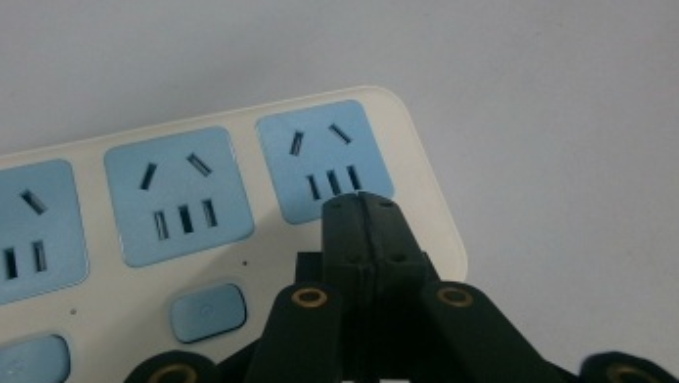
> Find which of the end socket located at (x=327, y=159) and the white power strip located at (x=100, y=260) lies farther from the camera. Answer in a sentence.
Comparing how far the end socket located at (x=327, y=159) and the white power strip located at (x=100, y=260) are from the camera, the farther is the end socket.
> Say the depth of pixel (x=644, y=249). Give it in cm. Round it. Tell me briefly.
Pixel (x=644, y=249) appears at a camera distance of 18 cm.
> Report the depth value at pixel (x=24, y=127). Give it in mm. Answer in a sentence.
In this image, the depth of pixel (x=24, y=127) is roughly 139 mm.
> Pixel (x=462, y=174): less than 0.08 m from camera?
No.
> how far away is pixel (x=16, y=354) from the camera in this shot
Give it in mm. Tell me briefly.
The distance between the lens and pixel (x=16, y=354) is 92 mm.
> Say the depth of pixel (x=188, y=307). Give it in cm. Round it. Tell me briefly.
Pixel (x=188, y=307) lies at roughly 10 cm from the camera.
